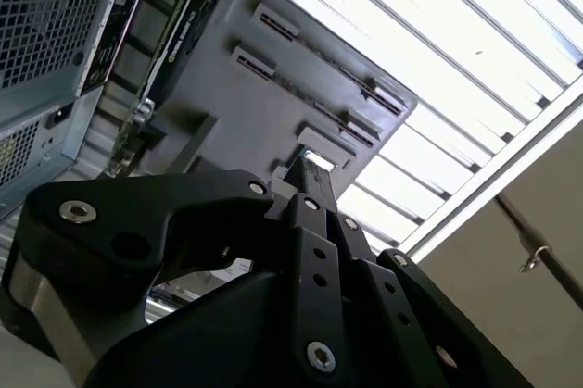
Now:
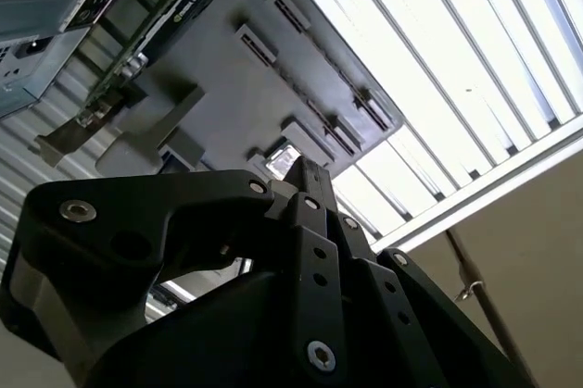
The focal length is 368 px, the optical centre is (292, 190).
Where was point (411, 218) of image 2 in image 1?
[449, 196]
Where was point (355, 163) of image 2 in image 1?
[378, 153]
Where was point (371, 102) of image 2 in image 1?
[377, 90]
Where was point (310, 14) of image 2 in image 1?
[298, 20]
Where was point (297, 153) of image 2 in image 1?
[318, 156]
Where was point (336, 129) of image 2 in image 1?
[349, 124]
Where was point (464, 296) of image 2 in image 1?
[531, 265]
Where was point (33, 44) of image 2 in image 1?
[59, 113]
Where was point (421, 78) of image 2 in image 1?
[424, 53]
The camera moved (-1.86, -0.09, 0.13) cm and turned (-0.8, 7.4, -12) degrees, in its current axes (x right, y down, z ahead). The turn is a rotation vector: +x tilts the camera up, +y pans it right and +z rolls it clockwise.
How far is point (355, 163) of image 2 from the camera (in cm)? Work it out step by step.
Same point in image 1: (378, 153)
Lens distortion: small
Without the rotation = (378, 153) rotated by (0.8, -7.4, 12) degrees = (336, 162)
Shift in x = 336 - 355 = -19 px
Pixels from centre = 336 - 292 = 44 px
Depth = (focal length * move right - pixels from centre * move ahead) / shift = (368 * (-1.86) - 44 * 0.13) / (-19) = (-684.48 - 5.72) / (-19) = -690.2 / (-19) = 36.3 cm
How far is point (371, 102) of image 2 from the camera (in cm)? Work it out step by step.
Same point in image 1: (377, 90)
Lens distortion: small
Without the rotation = (377, 90) rotated by (0.8, -7.4, 12) degrees = (348, 102)
Shift in x = 348 - 371 = -23 px
Pixels from centre = 348 - 292 = 56 px
Depth = (focal length * move right - pixels from centre * move ahead) / shift = (368 * (-1.86) - 56 * 0.13) / (-23) = (-684.48 - 7.28) / (-23) = -691.76 / (-23) = 30.1 cm
